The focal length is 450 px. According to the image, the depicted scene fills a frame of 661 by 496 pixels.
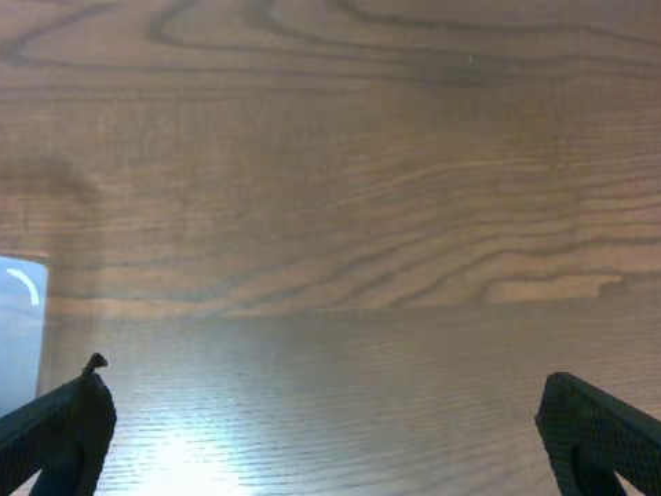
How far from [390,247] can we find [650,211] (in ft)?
0.755

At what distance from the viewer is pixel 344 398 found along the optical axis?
1.234ft

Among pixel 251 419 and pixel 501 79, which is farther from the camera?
pixel 501 79

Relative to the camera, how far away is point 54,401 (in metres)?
0.078

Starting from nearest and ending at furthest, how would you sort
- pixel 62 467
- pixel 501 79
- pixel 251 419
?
pixel 62 467 < pixel 251 419 < pixel 501 79

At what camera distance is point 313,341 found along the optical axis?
38.0 cm

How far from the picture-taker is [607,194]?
0.392 m

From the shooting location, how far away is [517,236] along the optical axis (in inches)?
15.30

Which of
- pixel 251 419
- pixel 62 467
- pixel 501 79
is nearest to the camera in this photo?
pixel 62 467

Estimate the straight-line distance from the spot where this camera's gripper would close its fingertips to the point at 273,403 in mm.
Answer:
300

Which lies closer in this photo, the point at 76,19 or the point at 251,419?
the point at 251,419

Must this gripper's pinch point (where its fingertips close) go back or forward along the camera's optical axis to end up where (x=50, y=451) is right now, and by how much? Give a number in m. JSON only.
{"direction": "back", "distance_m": 0.019}

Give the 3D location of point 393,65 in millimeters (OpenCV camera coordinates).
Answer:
(56, -164, 400)

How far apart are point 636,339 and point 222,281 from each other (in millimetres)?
357

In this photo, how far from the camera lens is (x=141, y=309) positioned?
38.1 centimetres

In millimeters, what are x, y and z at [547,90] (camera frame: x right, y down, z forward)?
(194, -141, 400)

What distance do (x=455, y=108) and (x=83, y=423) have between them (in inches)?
15.12

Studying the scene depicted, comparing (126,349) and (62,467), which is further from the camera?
(126,349)

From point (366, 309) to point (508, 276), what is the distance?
0.411 ft

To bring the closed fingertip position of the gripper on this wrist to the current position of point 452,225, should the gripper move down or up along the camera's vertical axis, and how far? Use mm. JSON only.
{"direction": "up", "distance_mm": 54}

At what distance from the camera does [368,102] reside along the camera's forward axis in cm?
39.7

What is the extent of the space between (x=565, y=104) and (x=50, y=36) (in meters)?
0.470

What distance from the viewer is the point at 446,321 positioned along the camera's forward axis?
1.253 feet

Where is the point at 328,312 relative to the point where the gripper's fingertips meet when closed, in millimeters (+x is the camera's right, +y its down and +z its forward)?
(0, 20, 287)

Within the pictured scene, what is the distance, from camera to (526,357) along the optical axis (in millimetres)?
380

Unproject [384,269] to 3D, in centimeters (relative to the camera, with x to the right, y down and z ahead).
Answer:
(4.7, 1.8, 38.5)

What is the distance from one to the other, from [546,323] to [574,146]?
0.157 m
